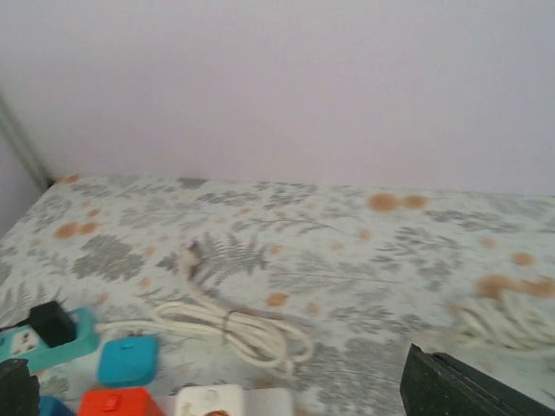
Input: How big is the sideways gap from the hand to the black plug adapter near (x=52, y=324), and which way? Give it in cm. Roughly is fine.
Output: Left by 20 cm.
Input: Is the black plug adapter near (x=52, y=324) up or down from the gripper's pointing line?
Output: Down.
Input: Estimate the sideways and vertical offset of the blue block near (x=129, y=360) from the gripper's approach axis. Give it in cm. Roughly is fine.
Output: Left by 11 cm; down by 25 cm.
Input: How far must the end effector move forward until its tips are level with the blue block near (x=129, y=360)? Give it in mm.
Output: 277 mm.
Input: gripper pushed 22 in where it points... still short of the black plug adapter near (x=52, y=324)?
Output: No.
